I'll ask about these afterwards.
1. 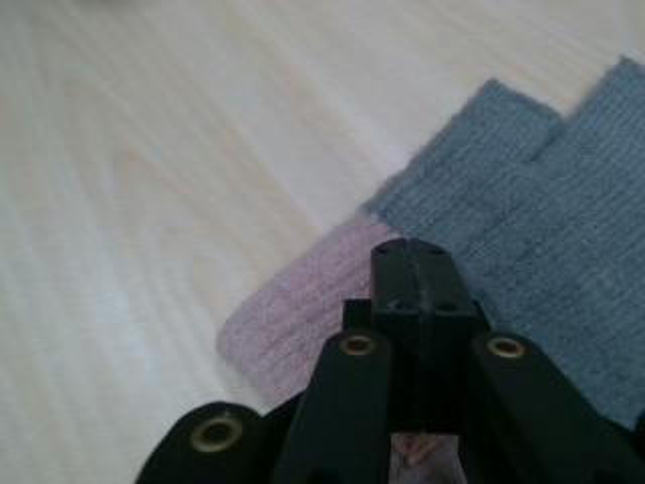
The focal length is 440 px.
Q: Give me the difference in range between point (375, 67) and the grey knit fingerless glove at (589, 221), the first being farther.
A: 4.9 cm
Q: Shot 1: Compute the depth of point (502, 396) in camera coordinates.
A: 5.7 cm
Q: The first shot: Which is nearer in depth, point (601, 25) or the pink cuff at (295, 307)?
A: the pink cuff at (295, 307)
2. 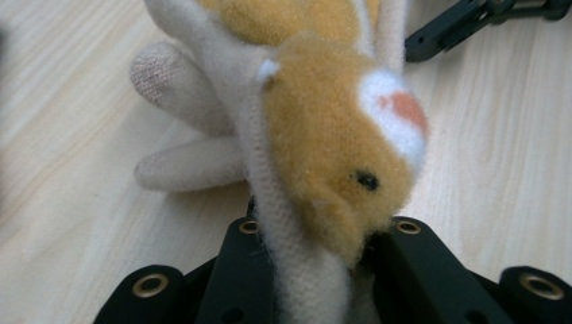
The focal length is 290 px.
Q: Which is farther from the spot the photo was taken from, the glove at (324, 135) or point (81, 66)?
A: point (81, 66)
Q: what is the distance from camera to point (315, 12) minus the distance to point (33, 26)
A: -8.0 cm
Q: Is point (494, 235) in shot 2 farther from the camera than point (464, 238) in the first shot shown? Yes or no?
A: yes
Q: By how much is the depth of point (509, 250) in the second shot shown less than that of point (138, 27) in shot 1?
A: 4.1 cm
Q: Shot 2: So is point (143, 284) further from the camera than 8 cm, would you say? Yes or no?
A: no
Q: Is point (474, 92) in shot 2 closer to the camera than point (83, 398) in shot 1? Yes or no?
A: no
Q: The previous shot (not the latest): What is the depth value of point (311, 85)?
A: 15.7 cm
